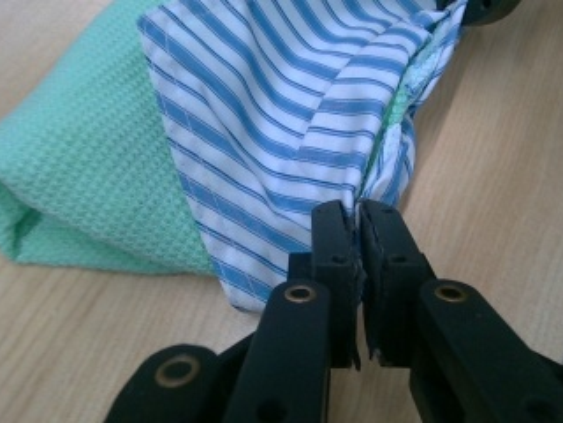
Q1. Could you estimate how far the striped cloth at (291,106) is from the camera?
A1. 12.0 centimeters

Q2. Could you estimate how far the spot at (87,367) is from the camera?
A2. 12.0 centimeters

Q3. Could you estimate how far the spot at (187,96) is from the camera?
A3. 9.8 centimeters

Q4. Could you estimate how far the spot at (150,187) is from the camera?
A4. 11.6 centimeters

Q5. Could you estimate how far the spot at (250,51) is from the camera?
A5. 12.4 centimeters

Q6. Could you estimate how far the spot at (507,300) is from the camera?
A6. 11.0 centimeters

